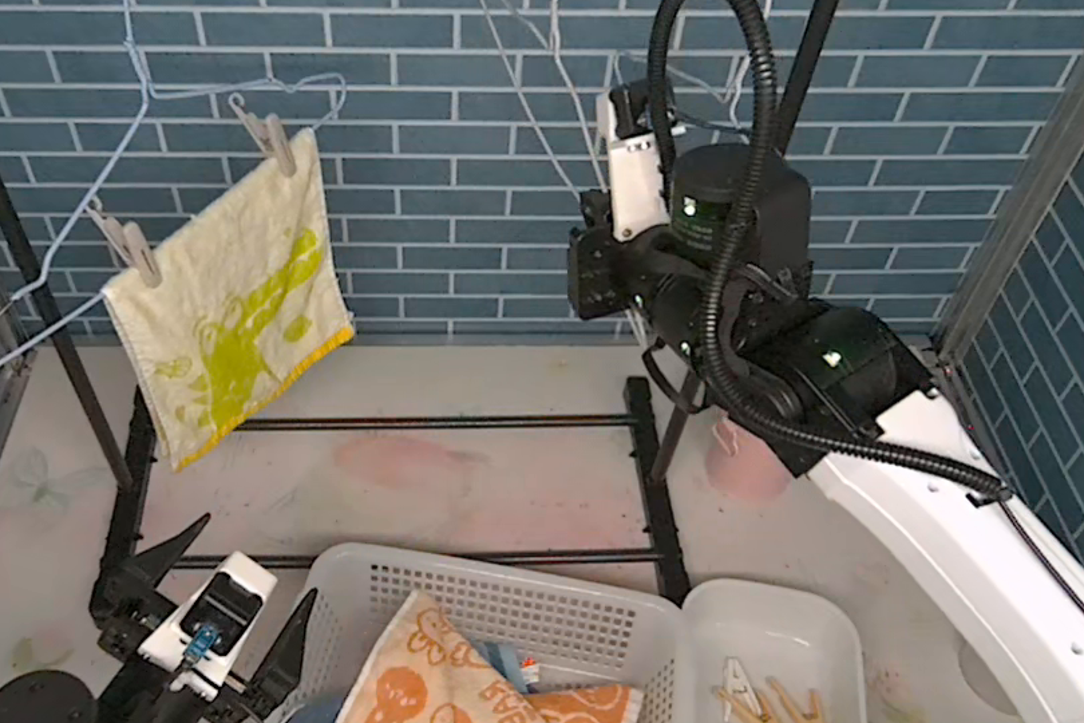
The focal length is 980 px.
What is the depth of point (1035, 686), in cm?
46.2
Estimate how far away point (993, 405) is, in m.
1.206
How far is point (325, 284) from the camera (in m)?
0.963
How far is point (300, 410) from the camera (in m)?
1.160
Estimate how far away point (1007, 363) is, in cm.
117.1
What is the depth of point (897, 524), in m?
0.496
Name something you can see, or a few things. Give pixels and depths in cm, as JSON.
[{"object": "white perforated plastic basket", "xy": [589, 629], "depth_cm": 91.9}]
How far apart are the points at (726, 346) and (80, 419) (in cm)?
68.8
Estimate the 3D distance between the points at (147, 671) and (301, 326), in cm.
46.7
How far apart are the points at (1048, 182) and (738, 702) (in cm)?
67.4
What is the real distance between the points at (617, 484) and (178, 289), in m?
0.548
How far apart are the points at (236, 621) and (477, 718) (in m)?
0.373
